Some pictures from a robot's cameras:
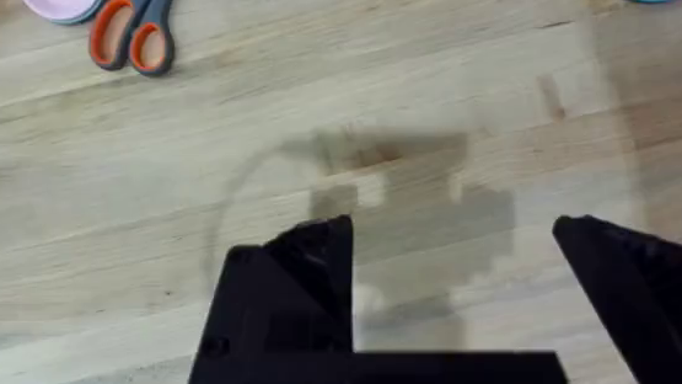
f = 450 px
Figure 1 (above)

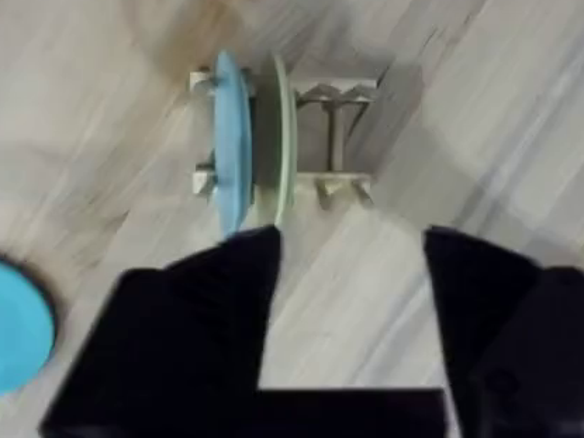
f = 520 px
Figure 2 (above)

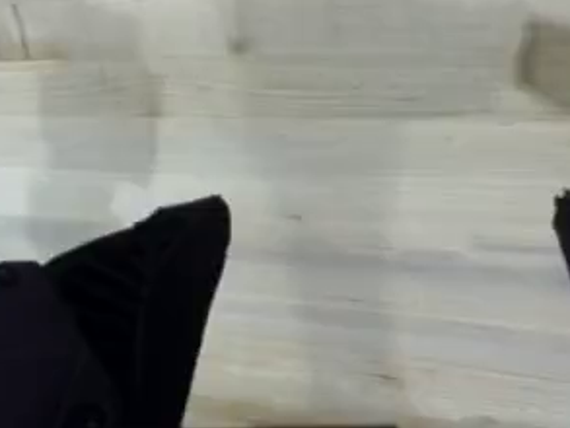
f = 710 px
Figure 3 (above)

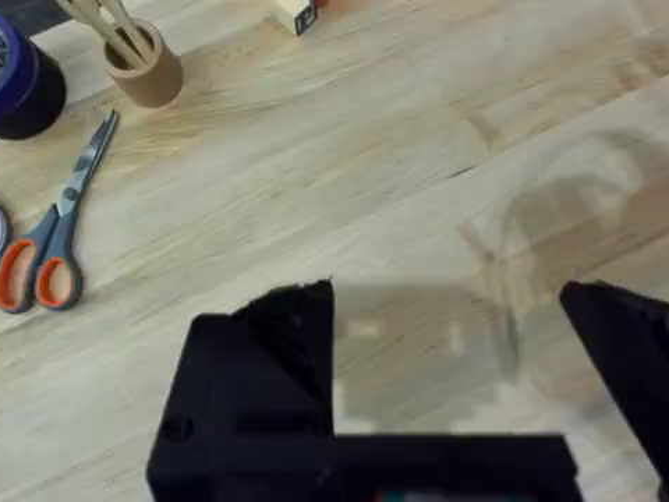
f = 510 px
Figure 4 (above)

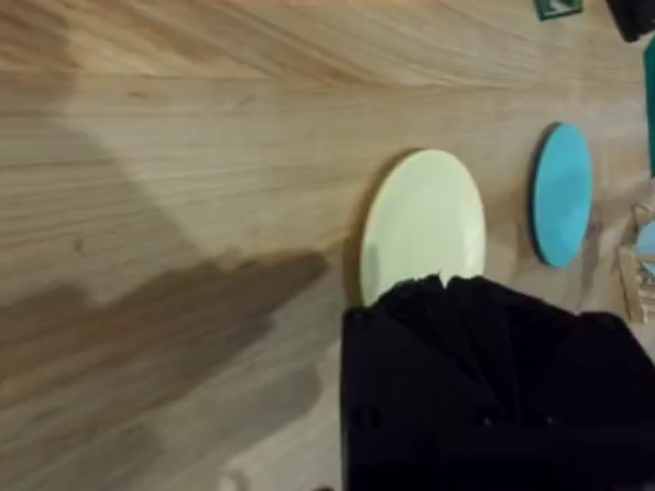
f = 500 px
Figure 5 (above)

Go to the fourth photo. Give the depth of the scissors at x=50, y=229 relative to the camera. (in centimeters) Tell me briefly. I'd say 47.1 centimetres.
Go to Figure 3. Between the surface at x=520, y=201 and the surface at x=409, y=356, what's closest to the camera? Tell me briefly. The surface at x=520, y=201 is the nearer one.
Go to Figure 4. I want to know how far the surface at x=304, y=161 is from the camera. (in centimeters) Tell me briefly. The camera is 48.8 centimetres from the surface at x=304, y=161.
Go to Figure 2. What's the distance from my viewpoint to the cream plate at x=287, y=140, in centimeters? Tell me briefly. Around 25.7 centimetres.
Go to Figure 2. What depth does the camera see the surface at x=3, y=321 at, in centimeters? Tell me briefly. I'd estimate 40.3 centimetres.
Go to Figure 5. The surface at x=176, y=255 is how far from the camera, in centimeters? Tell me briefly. I'd estimate 17.2 centimetres.
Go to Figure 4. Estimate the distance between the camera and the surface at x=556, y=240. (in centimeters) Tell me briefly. About 46.8 centimetres.
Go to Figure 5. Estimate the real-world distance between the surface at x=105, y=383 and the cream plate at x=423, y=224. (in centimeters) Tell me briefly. Estimated: 17.8 centimetres.
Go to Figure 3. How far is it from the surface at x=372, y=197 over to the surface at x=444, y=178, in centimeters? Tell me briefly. Roughly 5.6 centimetres.
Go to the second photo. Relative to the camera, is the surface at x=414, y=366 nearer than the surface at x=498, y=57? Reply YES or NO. NO
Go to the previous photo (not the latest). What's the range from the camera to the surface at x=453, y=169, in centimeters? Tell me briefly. Approximately 48.3 centimetres.
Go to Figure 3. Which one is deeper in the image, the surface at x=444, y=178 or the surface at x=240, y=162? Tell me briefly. The farther one is the surface at x=240, y=162.
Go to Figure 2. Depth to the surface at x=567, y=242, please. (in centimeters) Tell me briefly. The depth is 41.1 centimetres.
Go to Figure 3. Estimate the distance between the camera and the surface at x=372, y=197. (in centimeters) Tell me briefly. 49.6 centimetres.
